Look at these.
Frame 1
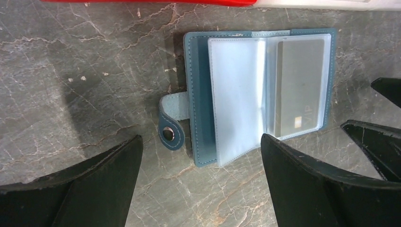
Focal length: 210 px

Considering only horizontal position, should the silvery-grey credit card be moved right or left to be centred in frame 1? left
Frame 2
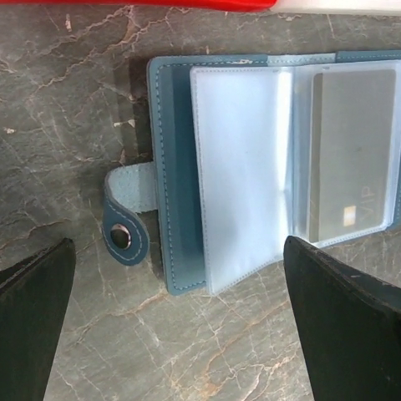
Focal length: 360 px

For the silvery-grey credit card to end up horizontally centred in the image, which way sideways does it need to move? left
